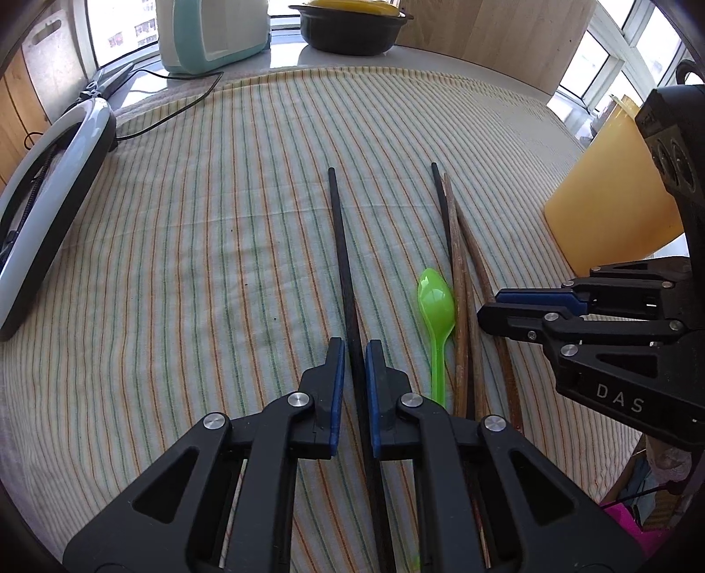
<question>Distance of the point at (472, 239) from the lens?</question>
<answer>6.6 inches.</answer>
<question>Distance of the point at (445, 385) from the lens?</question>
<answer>4.9 inches.</answer>
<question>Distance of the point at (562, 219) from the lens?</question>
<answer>7.0 inches.</answer>
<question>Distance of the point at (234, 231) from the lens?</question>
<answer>5.6 inches.</answer>
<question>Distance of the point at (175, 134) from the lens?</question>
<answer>6.8 inches.</answer>
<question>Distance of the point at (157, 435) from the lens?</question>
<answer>3.5 inches.</answer>
